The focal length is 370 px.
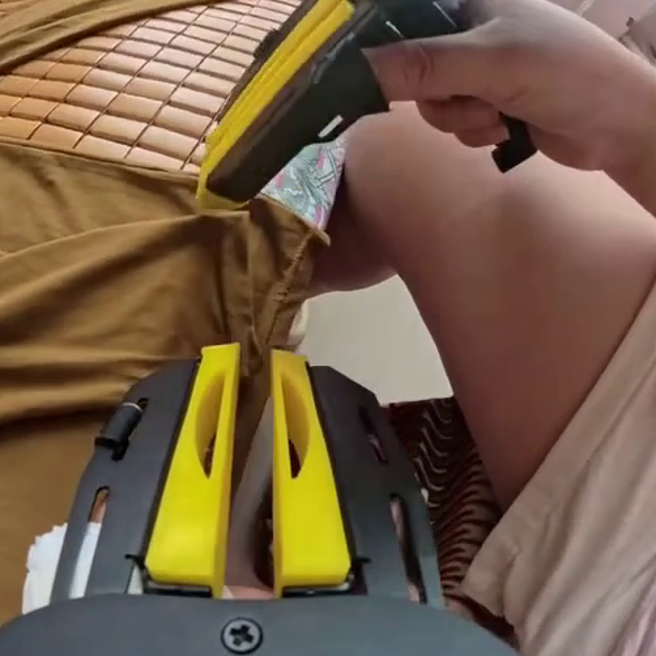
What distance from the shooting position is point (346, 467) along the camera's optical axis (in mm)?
80

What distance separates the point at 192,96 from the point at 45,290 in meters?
0.19

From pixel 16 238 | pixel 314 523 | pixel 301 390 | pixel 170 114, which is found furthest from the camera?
pixel 170 114

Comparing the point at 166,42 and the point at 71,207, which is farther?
the point at 166,42

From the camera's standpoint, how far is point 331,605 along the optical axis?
0.05 metres

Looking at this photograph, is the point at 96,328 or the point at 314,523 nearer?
the point at 314,523

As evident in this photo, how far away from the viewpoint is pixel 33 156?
0.18 meters

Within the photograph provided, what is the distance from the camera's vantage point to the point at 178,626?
0.04m

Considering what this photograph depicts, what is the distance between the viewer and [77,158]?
0.617 feet

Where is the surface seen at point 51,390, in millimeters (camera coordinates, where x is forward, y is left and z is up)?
(154, 142, -32)

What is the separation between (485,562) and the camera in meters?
0.20

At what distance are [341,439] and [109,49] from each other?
36.4 centimetres

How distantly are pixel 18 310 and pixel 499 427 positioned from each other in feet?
0.96

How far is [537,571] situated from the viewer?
0.17 m

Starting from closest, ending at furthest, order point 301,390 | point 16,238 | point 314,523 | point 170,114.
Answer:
1. point 314,523
2. point 301,390
3. point 16,238
4. point 170,114

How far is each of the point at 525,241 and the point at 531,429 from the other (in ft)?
0.35

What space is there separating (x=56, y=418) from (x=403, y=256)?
0.843ft

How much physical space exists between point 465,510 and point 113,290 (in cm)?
28.0

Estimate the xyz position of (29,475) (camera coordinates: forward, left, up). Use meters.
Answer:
(0.139, 0.152, -0.076)

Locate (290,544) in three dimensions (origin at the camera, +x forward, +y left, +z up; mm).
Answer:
(63, 6, -41)

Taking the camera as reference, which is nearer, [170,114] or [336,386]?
[336,386]

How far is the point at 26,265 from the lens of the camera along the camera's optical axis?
16.3 cm

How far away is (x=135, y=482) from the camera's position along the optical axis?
0.07m
